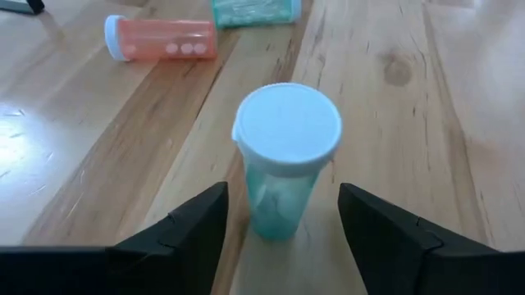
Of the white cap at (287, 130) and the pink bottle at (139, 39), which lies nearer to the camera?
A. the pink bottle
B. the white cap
B
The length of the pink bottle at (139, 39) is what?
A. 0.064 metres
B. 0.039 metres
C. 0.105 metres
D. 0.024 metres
A
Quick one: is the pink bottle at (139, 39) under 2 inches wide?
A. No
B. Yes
B
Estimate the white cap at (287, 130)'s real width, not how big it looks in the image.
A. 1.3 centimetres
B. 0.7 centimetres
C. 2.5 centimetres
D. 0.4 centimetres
C
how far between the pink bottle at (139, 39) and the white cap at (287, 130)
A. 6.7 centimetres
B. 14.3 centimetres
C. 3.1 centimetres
B
